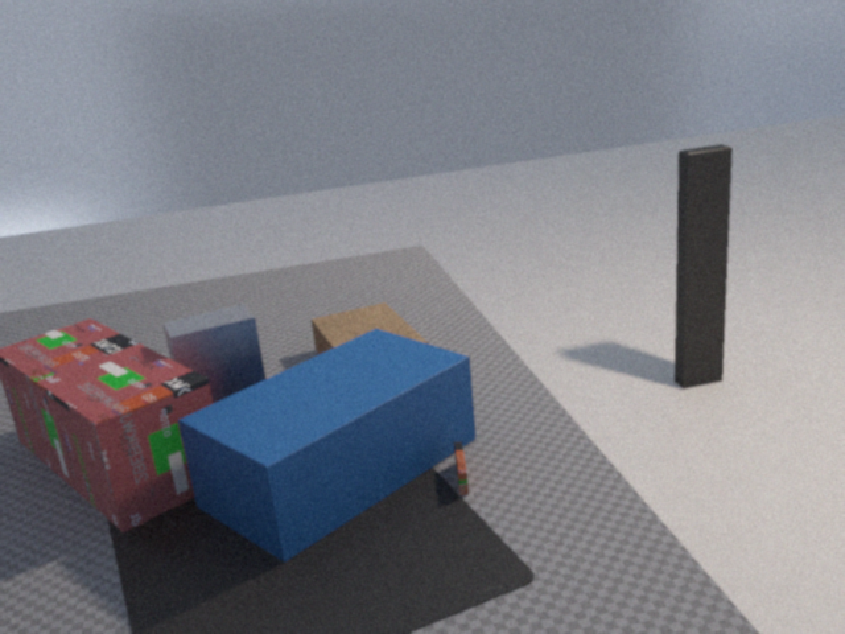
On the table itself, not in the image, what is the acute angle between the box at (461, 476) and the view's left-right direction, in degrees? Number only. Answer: 88
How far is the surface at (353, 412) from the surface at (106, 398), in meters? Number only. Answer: 0.222
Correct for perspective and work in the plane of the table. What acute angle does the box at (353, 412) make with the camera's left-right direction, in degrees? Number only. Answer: 46
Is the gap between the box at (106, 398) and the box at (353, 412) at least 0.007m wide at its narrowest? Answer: Yes.
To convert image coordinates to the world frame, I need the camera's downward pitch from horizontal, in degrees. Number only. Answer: 22
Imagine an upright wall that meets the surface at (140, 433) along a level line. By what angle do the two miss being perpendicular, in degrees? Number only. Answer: 90
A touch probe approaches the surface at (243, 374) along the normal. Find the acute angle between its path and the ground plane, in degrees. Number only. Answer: 0
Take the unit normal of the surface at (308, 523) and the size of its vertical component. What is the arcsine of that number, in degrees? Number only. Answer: 0
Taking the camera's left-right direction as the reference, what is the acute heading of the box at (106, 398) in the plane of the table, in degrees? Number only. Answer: 47
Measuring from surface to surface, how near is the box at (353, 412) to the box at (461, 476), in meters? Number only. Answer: 0.012
